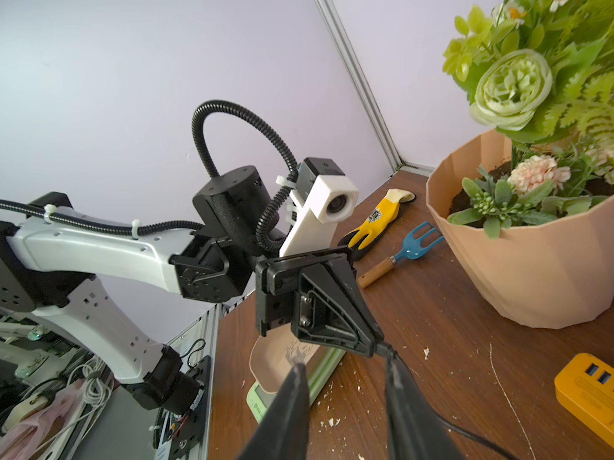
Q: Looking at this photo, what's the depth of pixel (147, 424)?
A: 0.638 m
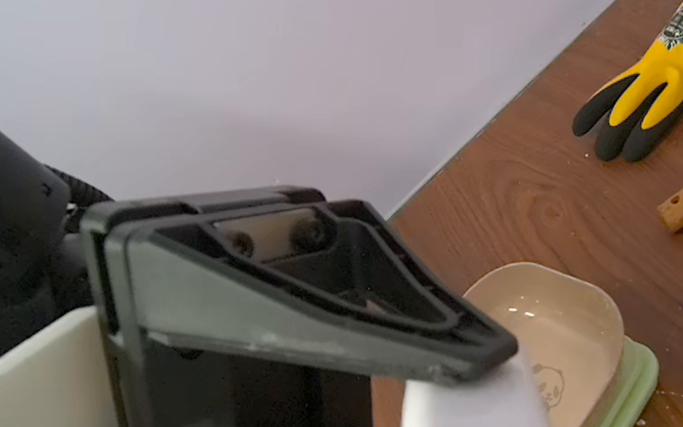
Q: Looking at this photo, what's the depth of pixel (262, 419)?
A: 0.161 m
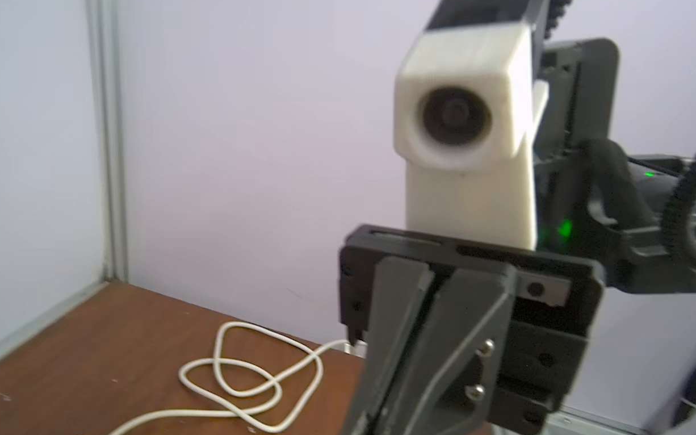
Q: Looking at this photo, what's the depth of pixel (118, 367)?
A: 0.491 m
